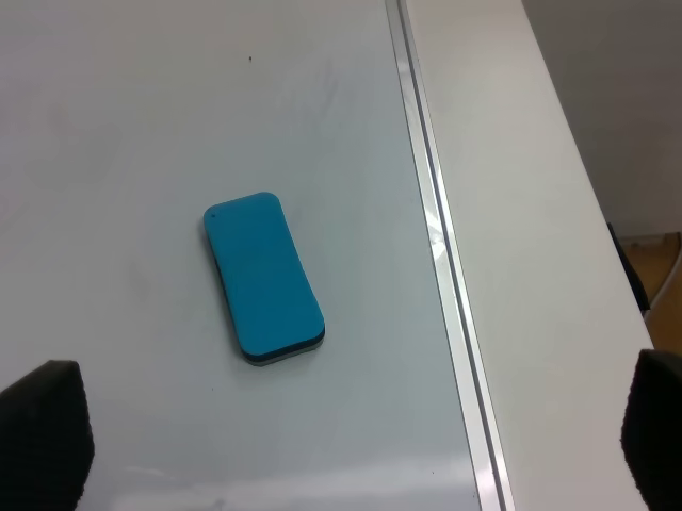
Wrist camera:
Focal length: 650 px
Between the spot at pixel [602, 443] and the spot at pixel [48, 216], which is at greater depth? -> The spot at pixel [48, 216]
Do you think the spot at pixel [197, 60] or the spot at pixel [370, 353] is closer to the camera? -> The spot at pixel [370, 353]
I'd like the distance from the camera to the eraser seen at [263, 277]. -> 42.9 cm
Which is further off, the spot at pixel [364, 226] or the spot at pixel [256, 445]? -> The spot at pixel [364, 226]
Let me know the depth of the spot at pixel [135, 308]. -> 43.4 cm
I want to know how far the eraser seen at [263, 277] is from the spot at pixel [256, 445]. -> 10.8 cm
